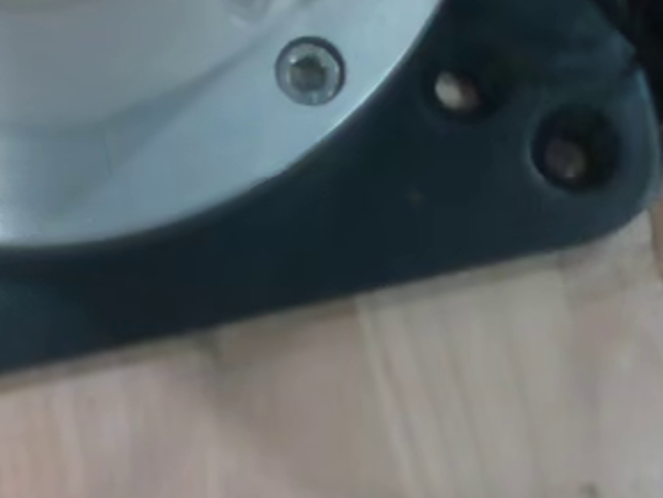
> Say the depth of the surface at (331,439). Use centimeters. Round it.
It's roughly 19 cm from the lens.
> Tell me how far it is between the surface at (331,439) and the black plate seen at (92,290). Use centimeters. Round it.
I'd say 4 cm.
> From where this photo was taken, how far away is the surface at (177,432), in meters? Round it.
I'd say 0.19 m.
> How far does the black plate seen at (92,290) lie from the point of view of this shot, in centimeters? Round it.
It's about 16 cm away.
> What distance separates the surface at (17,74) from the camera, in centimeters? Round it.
About 12 cm from the camera.
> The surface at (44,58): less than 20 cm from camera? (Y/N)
Y.
